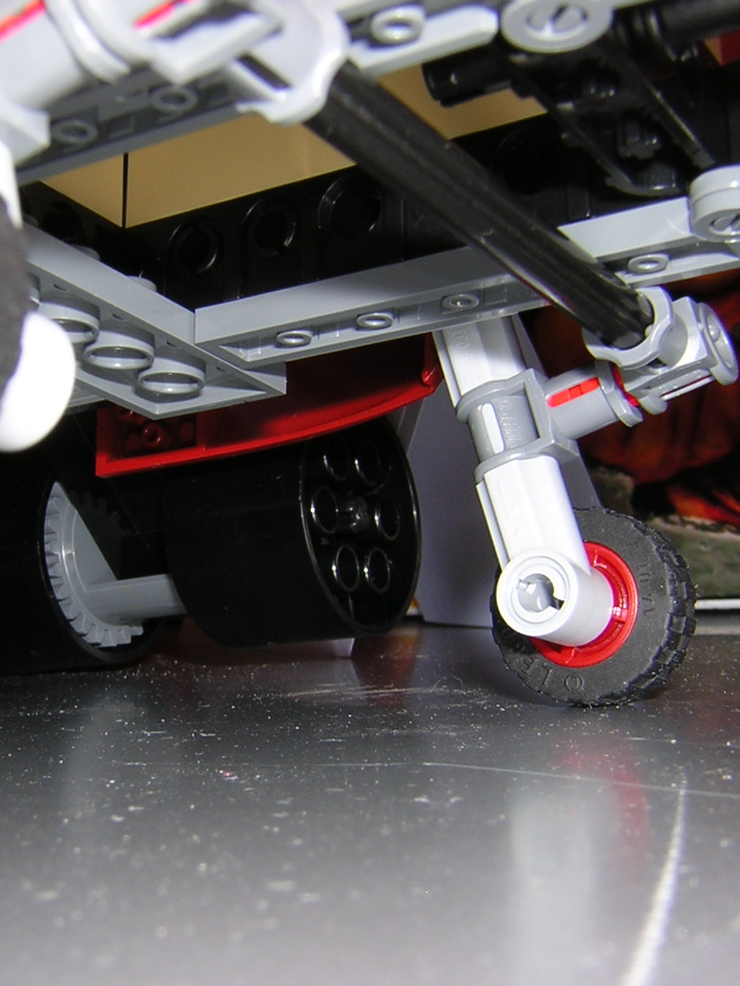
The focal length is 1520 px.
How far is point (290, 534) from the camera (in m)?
0.185
